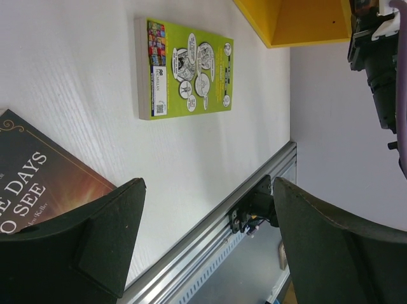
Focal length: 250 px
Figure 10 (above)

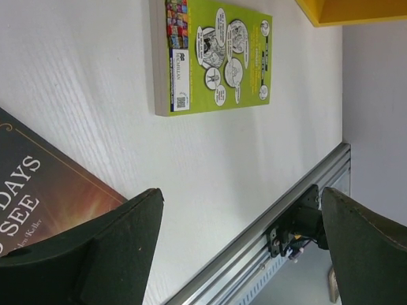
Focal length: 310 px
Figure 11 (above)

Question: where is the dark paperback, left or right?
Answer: left

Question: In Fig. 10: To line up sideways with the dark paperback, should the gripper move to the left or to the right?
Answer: left

